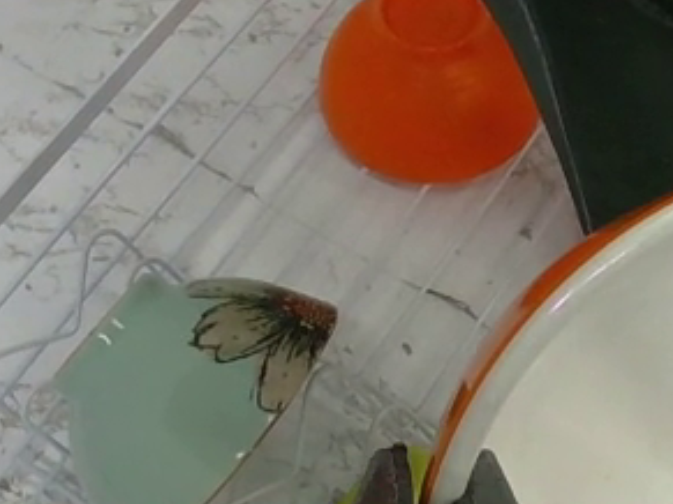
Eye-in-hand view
[request] Which way, right or left, is the correct direction to pan the camera to centre the pale green bowl seen at (186, 375)?
[reply] left
[request] Which half of the picture (left or right) would you mask so that the pale green bowl seen at (186, 375) stays visible?
[reply] right
